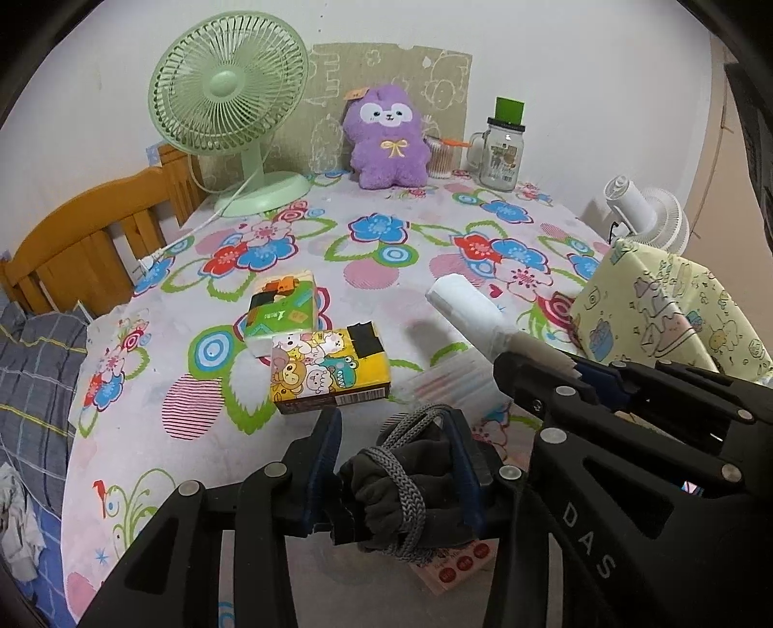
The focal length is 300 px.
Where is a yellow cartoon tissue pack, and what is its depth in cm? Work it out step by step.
Location: (334, 367)
Edges: (271, 376), (387, 359)
Size in the image = sqrt((387 - 271)**2 + (376 - 359)**2) = 117 px
Actual size ~ 7.3 cm
Distance = focal length * actual size / size in the image = 300 * 7.3 / 117 = 18.7 cm
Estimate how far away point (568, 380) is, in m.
0.091
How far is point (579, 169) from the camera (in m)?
0.594
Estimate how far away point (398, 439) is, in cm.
11.2
